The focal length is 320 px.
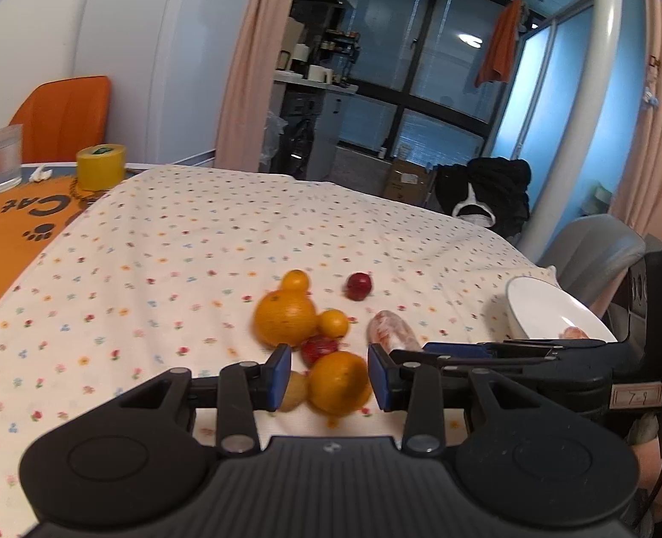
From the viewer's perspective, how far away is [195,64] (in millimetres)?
771

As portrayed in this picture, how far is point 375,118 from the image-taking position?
261.8 cm

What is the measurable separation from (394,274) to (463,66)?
274.1 centimetres

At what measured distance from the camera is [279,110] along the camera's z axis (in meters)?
1.460

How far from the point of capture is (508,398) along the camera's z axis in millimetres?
78

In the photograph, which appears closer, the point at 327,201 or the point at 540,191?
the point at 327,201

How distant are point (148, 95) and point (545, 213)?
1.531 meters

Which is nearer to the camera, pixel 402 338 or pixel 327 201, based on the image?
pixel 402 338

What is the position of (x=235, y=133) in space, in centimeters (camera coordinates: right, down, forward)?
(-37.2, -52.8, 111.8)

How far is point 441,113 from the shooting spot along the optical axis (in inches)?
94.42

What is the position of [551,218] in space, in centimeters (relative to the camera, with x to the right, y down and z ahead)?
(94.3, -22.1, 111.3)

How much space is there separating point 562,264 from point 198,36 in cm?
155.0

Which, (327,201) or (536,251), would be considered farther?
(536,251)

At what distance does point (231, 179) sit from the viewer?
465 millimetres

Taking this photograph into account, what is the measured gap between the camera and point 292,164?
6.098 ft

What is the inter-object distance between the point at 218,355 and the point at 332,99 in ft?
7.558

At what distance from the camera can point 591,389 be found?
0.310 feet

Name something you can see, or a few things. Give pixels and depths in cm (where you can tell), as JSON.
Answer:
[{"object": "floral tabletop", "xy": [163, 255], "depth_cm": 26.8}, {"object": "small brownish fruit", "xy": [291, 390]}]
